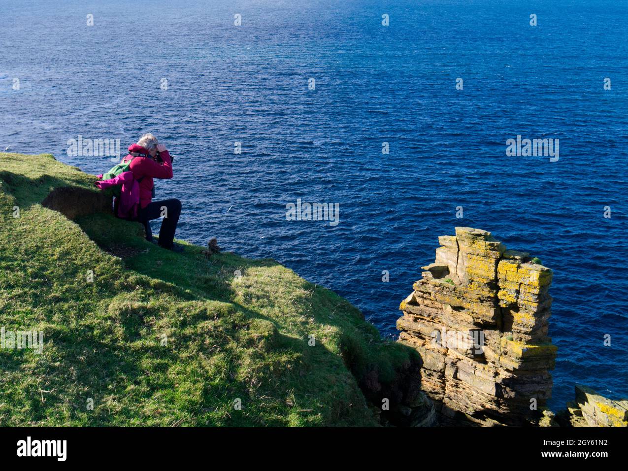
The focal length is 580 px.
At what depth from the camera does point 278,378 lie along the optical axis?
71.1 feet

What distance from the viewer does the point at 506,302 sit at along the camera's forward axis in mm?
36224

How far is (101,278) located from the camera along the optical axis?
77.5 feet

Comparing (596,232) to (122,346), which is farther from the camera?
(596,232)

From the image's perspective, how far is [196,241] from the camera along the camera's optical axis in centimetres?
6715

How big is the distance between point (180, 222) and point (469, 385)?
4469 centimetres

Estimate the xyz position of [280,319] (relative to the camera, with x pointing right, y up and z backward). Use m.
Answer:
(-1.51, -3.81, -26.28)

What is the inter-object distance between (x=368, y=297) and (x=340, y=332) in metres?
32.3

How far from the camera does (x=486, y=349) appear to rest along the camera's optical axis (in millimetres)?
37909

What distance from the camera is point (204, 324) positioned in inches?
891

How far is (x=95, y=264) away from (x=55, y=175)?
825 centimetres

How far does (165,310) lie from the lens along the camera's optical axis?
75.7ft

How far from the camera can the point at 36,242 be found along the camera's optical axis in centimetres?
2436

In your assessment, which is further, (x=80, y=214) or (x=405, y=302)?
(x=405, y=302)

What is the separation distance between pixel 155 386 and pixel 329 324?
9.89m

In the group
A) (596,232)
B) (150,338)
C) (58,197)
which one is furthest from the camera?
(596,232)

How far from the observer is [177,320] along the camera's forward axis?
22.6m

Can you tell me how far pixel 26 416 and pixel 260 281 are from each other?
1358cm

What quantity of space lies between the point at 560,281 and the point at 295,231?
1206 inches

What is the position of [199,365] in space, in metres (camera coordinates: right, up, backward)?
(-4.18, -4.76, -21.05)

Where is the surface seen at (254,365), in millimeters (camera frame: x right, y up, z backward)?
(-2205, -4859, -21493)
